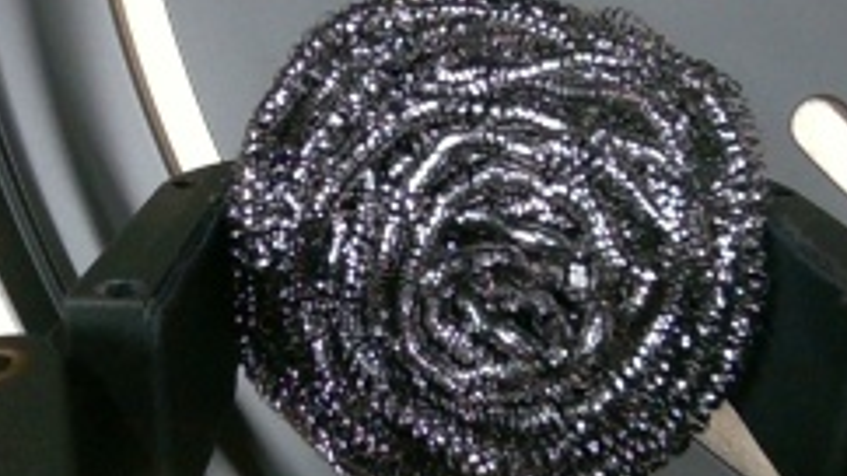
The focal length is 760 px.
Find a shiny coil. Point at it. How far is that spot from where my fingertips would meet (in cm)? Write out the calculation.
Where the fingertips would meet: at (454, 201), depth: about 11.2 cm
Shiny coil: at (502, 190), depth: about 6.4 cm
Ahead = object depth - fingertip depth = 6.4 - 11.2 = -4.8 cm
Right of the fingertips: about 0.0 cm
Down from the fingertips: about -0.4 cm
Distance = sqrt(ahead^2 + right^2 + down^2) = sqrt((-4.8)^2 + 0.0^2 + (-0.4)^2) = 4.8 cm
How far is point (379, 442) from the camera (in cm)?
6.8
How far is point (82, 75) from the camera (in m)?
0.118
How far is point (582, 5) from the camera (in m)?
0.111
